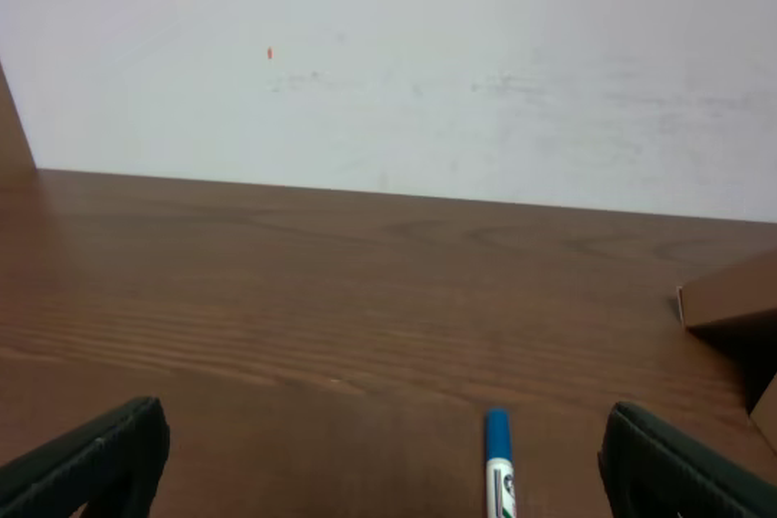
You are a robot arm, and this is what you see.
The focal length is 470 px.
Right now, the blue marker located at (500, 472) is 8 inches from the gripper tips.
